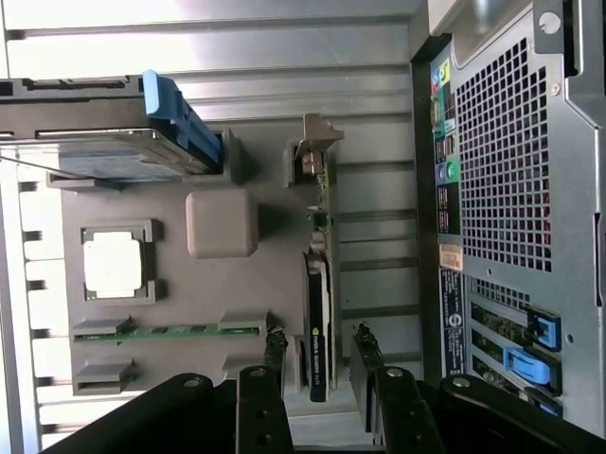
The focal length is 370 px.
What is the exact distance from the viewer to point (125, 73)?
11.86 inches

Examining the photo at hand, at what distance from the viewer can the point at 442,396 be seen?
0.10 metres

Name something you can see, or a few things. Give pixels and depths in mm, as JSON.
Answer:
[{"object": "gpu", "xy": [318, 322], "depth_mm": 225}]

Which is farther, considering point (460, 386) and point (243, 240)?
point (243, 240)

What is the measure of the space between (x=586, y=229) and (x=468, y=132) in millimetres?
108

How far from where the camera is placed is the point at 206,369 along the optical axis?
0.30 metres

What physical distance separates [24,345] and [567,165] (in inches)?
15.29

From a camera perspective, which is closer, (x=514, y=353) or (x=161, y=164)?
(x=514, y=353)

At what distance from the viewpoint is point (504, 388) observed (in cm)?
23.5

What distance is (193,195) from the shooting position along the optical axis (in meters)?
0.16

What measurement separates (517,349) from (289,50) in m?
0.26

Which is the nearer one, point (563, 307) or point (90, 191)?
point (563, 307)

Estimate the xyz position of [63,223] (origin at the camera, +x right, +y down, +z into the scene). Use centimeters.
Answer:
(-18.9, -0.6, 29.2)

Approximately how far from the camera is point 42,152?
0.17 m

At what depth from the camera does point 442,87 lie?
26.5 cm

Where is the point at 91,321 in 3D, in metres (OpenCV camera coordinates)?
(-0.165, 0.070, 0.289)

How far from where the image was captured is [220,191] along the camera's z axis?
15.8cm

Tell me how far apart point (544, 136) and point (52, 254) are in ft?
1.13
